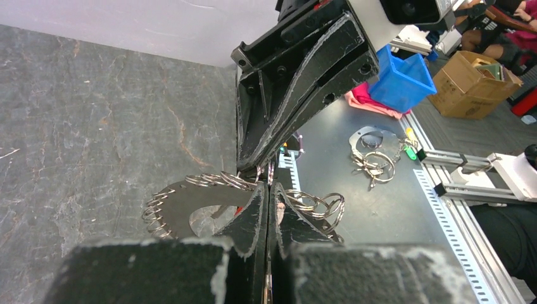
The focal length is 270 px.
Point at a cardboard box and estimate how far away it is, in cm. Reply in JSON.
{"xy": [470, 94], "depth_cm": 250.8}
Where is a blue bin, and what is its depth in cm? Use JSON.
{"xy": [405, 85], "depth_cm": 77.0}
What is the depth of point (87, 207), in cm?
42.5
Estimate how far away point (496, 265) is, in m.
0.595
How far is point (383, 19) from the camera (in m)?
0.188
